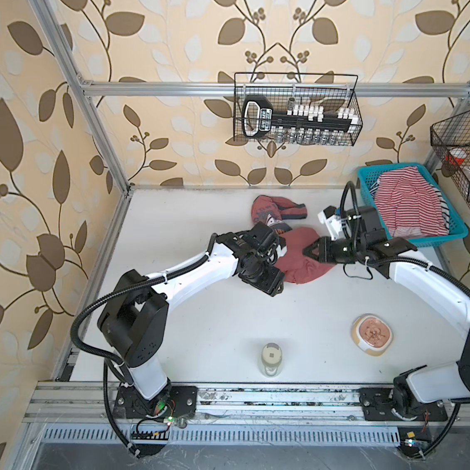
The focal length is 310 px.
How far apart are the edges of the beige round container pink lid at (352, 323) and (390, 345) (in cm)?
10.9
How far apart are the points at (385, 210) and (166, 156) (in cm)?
82.7
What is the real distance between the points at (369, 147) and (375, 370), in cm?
73.6
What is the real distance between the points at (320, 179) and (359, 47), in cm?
49.5
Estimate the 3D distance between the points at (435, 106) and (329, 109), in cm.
35.7
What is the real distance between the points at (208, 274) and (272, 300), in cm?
42.7
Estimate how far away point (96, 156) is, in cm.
107.1
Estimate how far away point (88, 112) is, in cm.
98.2
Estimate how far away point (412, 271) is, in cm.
55.5
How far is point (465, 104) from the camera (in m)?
0.947
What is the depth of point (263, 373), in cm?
79.3
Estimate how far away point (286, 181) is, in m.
1.250
